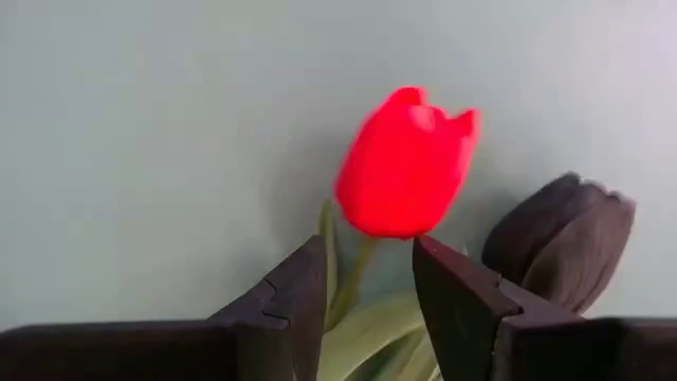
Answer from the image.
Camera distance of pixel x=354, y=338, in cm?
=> 12 centimeters
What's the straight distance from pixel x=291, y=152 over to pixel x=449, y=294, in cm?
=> 8 centimeters
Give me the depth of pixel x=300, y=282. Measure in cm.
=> 7 centimeters
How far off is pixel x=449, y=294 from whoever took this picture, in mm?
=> 79 millimeters
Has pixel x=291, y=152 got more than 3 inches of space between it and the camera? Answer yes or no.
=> Yes
